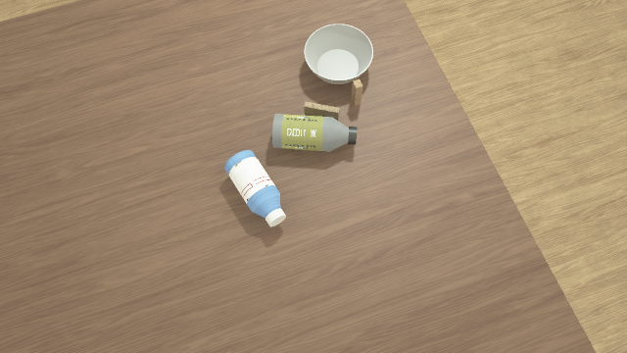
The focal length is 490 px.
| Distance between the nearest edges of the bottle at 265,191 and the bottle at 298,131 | 0.033 m |
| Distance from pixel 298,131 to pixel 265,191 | 0.114 m |
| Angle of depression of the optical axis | 67° |
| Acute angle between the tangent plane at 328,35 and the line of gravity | 25° |
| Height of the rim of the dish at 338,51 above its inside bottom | 0.043 m |
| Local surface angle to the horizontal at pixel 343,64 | 0° |
